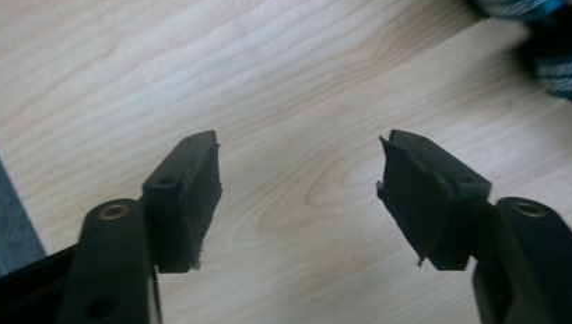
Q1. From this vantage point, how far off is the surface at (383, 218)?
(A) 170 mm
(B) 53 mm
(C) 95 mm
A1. (A) 170 mm

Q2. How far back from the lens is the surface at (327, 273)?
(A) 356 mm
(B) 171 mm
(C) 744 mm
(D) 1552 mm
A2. (B) 171 mm

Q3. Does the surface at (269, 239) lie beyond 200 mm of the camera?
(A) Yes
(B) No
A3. (B) No

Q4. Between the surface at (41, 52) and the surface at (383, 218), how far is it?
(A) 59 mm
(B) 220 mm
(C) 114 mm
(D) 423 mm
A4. (B) 220 mm

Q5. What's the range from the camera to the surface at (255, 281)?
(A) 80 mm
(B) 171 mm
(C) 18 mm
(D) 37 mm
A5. (B) 171 mm

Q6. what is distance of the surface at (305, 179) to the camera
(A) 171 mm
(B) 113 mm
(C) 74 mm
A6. (A) 171 mm

